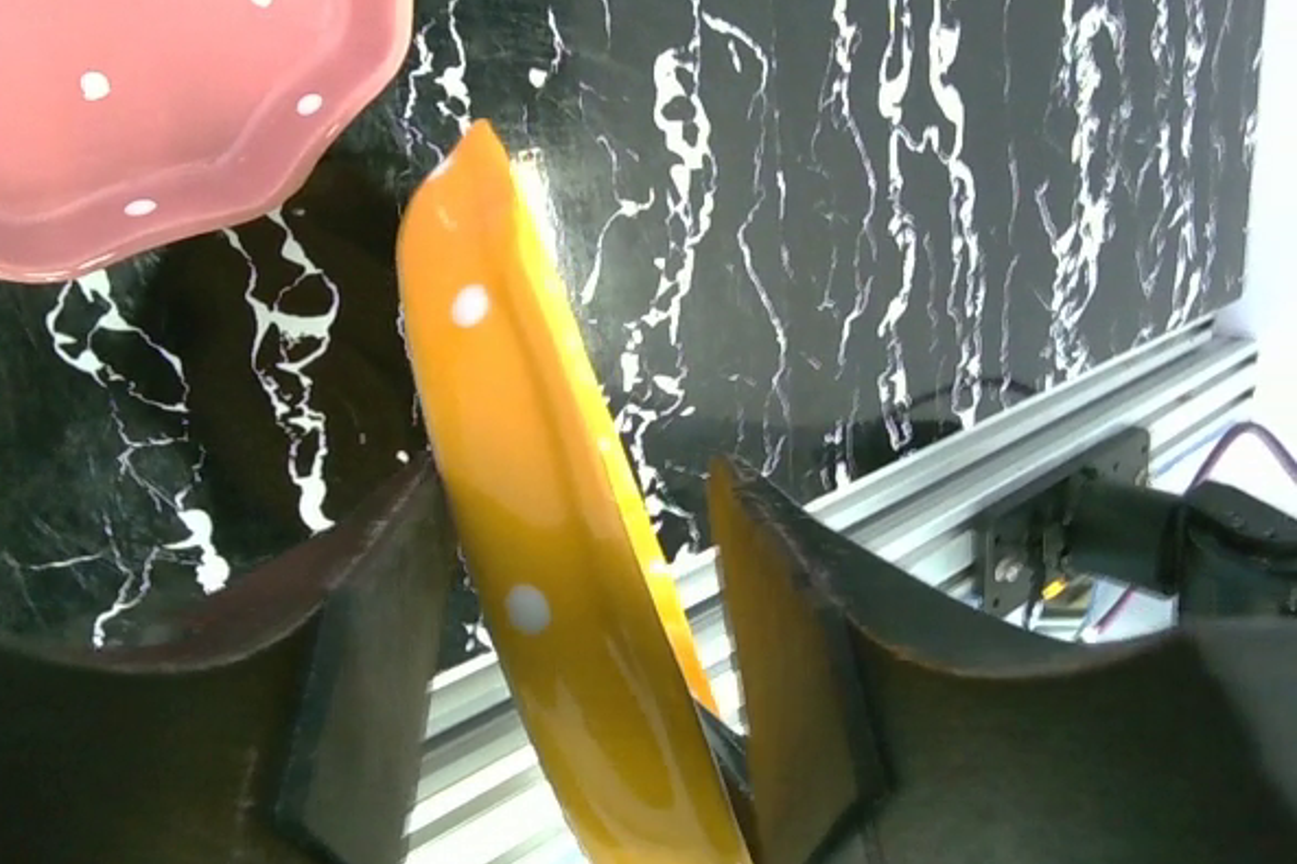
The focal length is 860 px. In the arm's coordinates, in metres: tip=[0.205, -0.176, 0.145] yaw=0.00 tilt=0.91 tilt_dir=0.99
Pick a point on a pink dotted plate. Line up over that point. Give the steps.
Pink dotted plate: pixel (152, 12)
Going straight down, the gripper lands at: (331, 360)
Error right in the image ~ -0.049 m
Error up in the image ~ 0.089 m
Image right, in the arm's axes = (cos(yaw), sin(yaw)) = (cos(0.00), sin(0.00)) = (1.000, 0.000)
Image up, in the arm's axes = (-sin(yaw), cos(yaw)) = (0.000, 1.000)
Move = error right * image right + error up * image up = -0.049 * (1.000, 0.000) + 0.089 * (0.000, 1.000) = (-0.049, 0.089) m
Goal = tip + move = (0.205, -0.176) + (-0.049, 0.089) = (0.156, -0.087) m
Length of the move = sqrt((-0.049)**2 + 0.089**2) = 0.102 m
Lined up already (within 0.02 m)? 0.102 >= 0.02, so no
